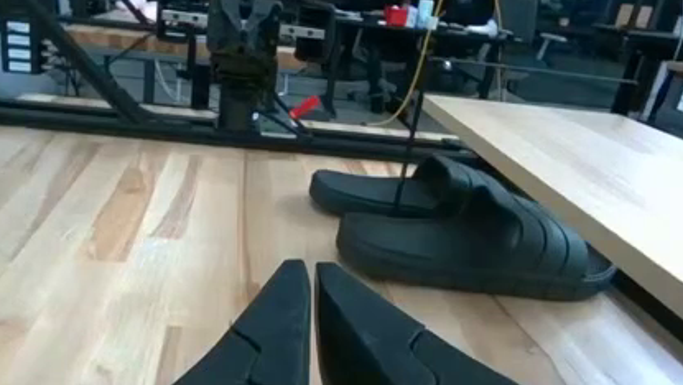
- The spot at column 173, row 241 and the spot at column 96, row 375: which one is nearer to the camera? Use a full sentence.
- Looking at the spot at column 173, row 241 and the spot at column 96, row 375, the camera sits closer to the spot at column 96, row 375.
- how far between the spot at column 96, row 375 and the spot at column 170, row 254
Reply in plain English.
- Straight-line distance, the spot at column 96, row 375 to the spot at column 170, row 254: 16 centimetres.
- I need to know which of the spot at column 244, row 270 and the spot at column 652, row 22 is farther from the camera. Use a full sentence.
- As for the spot at column 244, row 270 and the spot at column 652, row 22, the farther away is the spot at column 652, row 22.
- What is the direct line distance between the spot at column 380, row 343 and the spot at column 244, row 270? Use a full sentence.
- The Euclidean distance from the spot at column 380, row 343 to the spot at column 244, row 270 measures 39 centimetres.
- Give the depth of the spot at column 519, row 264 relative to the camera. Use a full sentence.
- In this image, the depth of the spot at column 519, row 264 is roughly 48 centimetres.
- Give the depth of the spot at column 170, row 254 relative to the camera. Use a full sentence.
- The spot at column 170, row 254 sits 45 centimetres from the camera.
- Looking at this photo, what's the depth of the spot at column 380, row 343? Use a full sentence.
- From the lens, the spot at column 380, row 343 is about 7 centimetres away.
